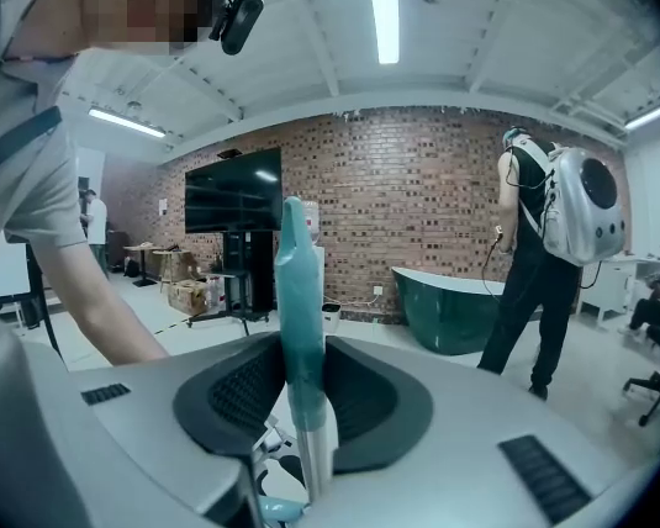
### Is it the spot at pixel (410, 251) or the spot at pixel (157, 160) that's farther from the camera? Answer in a sentence.
In this photo, of the spot at pixel (410, 251) and the spot at pixel (157, 160), the more distant one is the spot at pixel (157, 160).

### I wonder if the spot at pixel (206, 115) is further away from the camera than the spot at pixel (427, 151).
Yes

### I'd like the distance from the camera to the spot at pixel (141, 304). Answer in a sentence.
The camera sees the spot at pixel (141, 304) at a depth of 1.78m.

### I want to know how far the spot at pixel (470, 241) is from the camera. Answer in a sentence.
The estimated depth of the spot at pixel (470, 241) from the camera is 1.73m.

### What distance is there between the spot at pixel (206, 115) and the spot at pixel (470, 241)? Answer in a sentence.
The segment joining the spot at pixel (206, 115) and the spot at pixel (470, 241) has a length of 3.90m.

